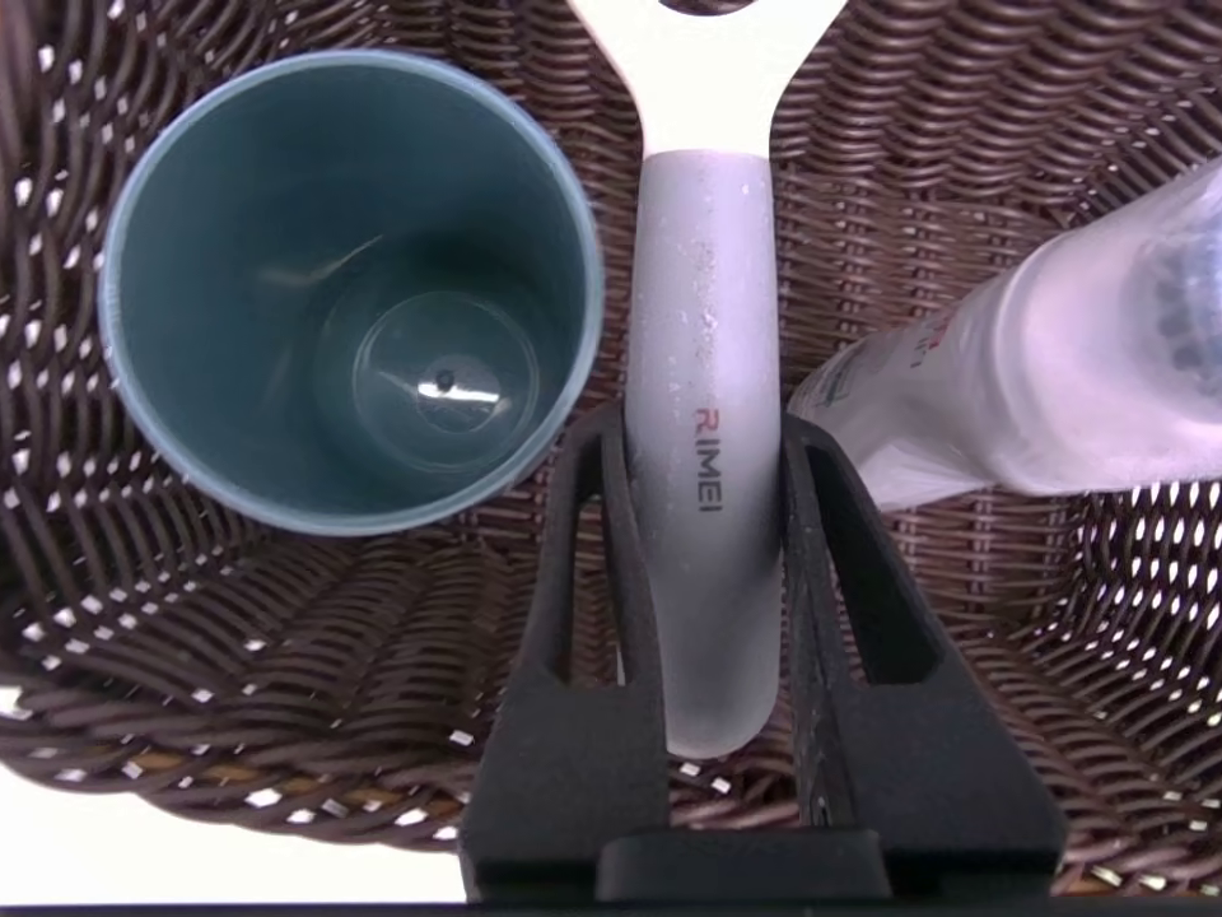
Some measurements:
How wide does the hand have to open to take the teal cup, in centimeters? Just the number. 7.4
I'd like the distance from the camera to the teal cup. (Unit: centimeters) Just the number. 19.9
